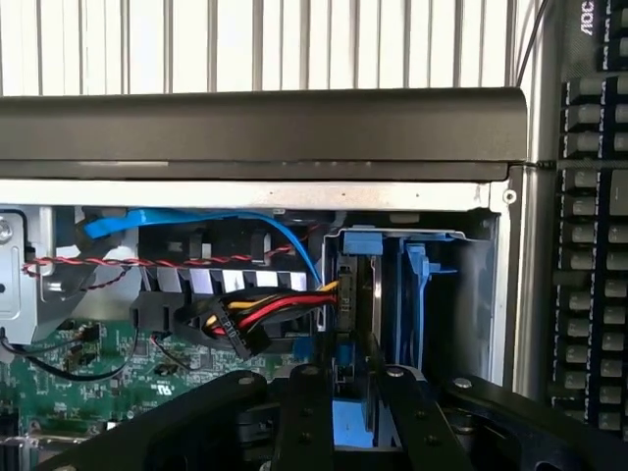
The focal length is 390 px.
the depth at the black keyboard seen at (x=594, y=245)?
(A) 12.5 cm
(B) 27.0 cm
(C) 5.8 cm
Answer:
B
depth from camera for the disk seen at (x=359, y=285)
(A) 17.1 cm
(B) 10.0 cm
Answer:
A
Which one is closer to the lens, point (x=606, y=307) or point (x=399, y=195), in this image?
(A) point (x=606, y=307)
(B) point (x=399, y=195)
Answer:
B
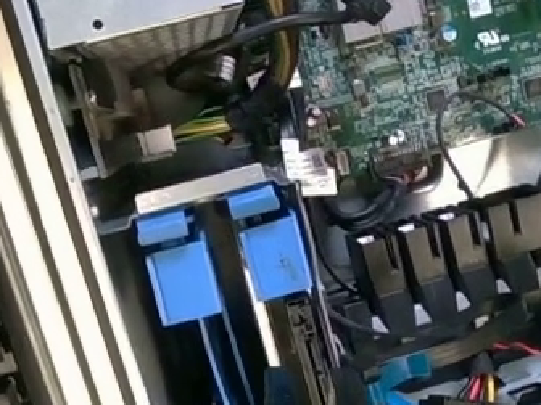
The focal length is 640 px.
the depth at the disk seen at (x=303, y=339)?
(A) 11.3 cm
(B) 2.6 cm
(C) 23.2 cm
(D) 5.4 cm
Answer:
C
depth from camera for the carrier seen at (x=173, y=275)
(A) 33.3 cm
(B) 50.9 cm
(C) 21.8 cm
Answer:
C
Which one is closer to the lens, point (x=103, y=216) or point (x=332, y=137), in this image?
(A) point (x=103, y=216)
(B) point (x=332, y=137)
Answer:
A
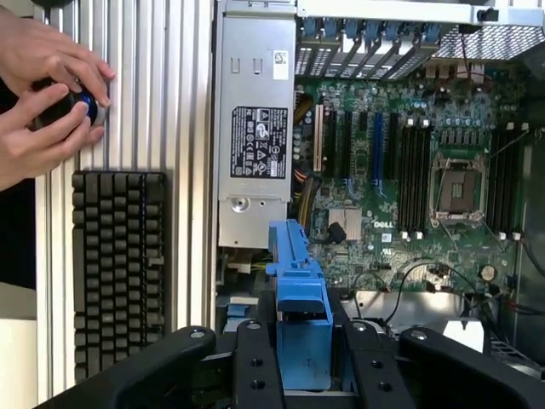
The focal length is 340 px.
the depth at the keyboard seen at (x=120, y=265)?
(A) 23.3 cm
(B) 87.3 cm
(C) 45.1 cm
Answer:
C
depth from camera for point (x=398, y=89)
(A) 45.2 cm
(B) 27.5 cm
(C) 16.8 cm
Answer:
A
Which one is closer to the lens, point (x=345, y=264) or point (x=28, y=360), in this image?
(A) point (x=28, y=360)
(B) point (x=345, y=264)
Answer:
B
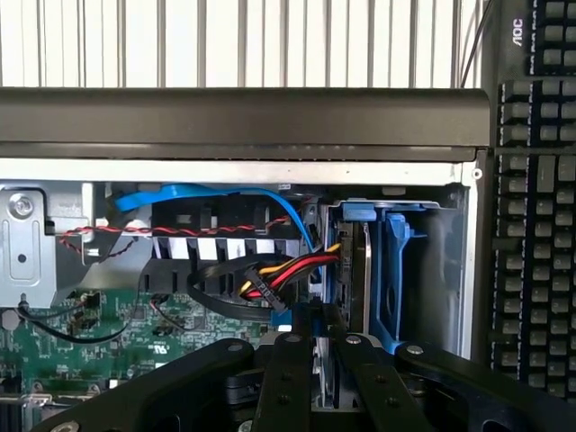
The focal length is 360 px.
the depth at the disk seen at (x=353, y=271)?
(A) 30.9 cm
(B) 19.3 cm
Answer:
B
depth from camera for point (x=370, y=61)
(A) 34.1 cm
(B) 49.8 cm
Answer:
A
Which one is closer to the lens, point (x=22, y=15) or point (x=423, y=149), in this image?
(A) point (x=423, y=149)
(B) point (x=22, y=15)
Answer:
A
